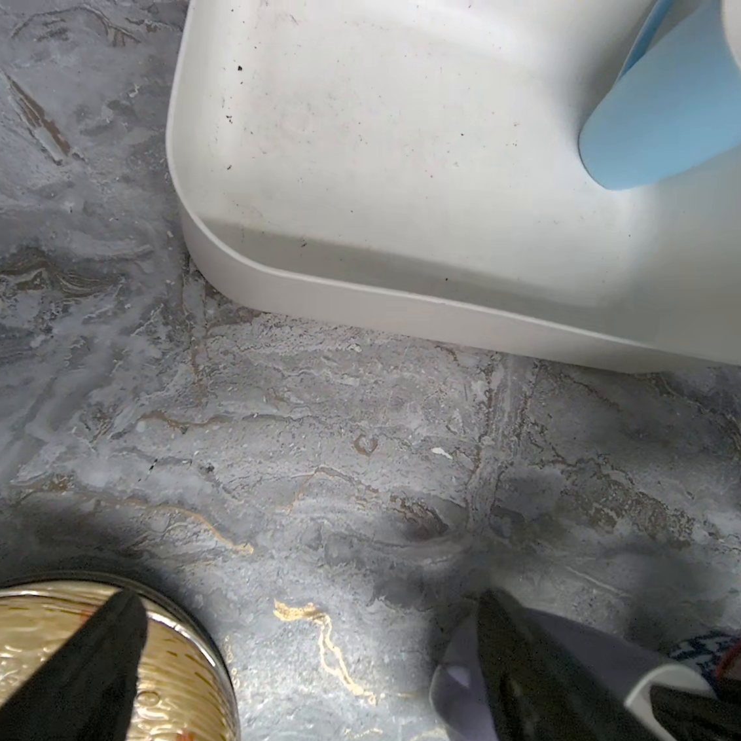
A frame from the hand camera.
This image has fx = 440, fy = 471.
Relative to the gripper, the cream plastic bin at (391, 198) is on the right.
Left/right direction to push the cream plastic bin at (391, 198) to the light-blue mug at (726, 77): right.
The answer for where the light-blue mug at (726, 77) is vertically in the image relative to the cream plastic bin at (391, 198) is up.
